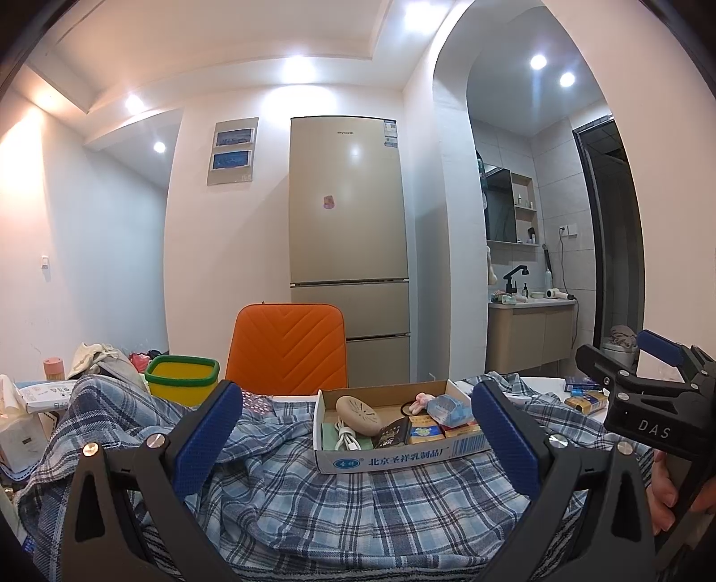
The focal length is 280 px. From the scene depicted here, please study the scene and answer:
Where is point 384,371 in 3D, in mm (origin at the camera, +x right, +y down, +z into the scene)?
(118, 317, 1225)

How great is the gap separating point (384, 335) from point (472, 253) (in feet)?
2.13

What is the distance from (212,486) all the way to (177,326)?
66.04 inches

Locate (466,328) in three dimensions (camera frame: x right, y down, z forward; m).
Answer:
(0.569, 0.140, 1.366)

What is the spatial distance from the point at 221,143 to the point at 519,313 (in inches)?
86.24

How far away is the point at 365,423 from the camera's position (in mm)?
362

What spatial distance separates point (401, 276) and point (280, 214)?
887 millimetres

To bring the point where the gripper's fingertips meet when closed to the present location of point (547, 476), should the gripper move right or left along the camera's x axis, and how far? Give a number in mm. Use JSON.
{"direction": "right", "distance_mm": 51}

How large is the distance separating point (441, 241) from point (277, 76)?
65.44 inches

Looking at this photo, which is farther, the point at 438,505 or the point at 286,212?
the point at 286,212

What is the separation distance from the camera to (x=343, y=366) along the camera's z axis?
69.6 cm

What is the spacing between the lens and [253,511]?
0.19 metres

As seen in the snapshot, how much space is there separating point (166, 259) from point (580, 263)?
2.94 m

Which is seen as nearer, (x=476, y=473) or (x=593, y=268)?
(x=476, y=473)

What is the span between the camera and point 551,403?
36.7cm

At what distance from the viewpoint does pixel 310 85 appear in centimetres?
154.8

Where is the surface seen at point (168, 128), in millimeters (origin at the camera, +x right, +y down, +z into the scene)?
(-1694, -1548, 1634)

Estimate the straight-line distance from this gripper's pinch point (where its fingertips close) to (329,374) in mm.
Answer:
594

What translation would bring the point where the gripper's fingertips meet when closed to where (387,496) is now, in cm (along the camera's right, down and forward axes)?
(3.3, 18.1, 11.9)

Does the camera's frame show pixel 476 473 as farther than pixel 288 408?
No

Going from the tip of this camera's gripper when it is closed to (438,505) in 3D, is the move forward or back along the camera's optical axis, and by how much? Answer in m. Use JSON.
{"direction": "forward", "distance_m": 0.093}

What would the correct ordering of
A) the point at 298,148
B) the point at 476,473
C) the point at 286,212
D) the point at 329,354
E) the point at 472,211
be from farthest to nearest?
1. the point at 286,212
2. the point at 472,211
3. the point at 298,148
4. the point at 329,354
5. the point at 476,473

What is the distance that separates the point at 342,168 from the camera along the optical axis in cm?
113.9

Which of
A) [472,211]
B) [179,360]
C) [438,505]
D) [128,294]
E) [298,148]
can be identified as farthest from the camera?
[128,294]

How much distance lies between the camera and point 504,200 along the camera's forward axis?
70.13 inches

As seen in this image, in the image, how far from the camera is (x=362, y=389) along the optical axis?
18.59 inches

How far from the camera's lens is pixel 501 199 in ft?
5.84
